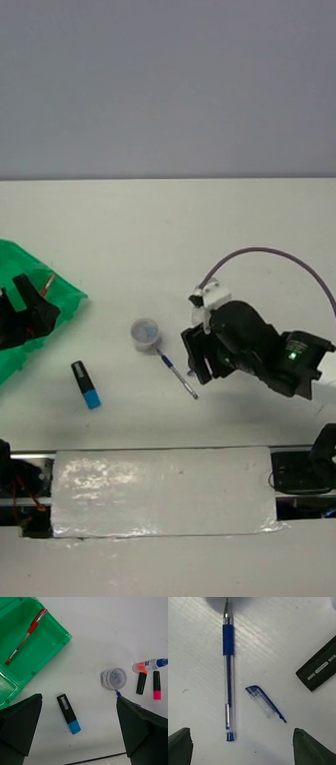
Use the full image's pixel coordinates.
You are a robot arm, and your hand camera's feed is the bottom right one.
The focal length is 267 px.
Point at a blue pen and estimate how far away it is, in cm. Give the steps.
Position in the image: (228, 675)
Endpoints: (228, 600), (229, 740)
Apparent size = √((229 - 228)² + (740 - 600)²) = 140 px
True size ≈ 13.7 cm
Distance = focal length × true size / apparent size = 267 × 13.7 / 140 = 26.1 cm
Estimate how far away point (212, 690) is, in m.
0.27
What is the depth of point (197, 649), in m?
0.26
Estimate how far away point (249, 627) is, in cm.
25.6
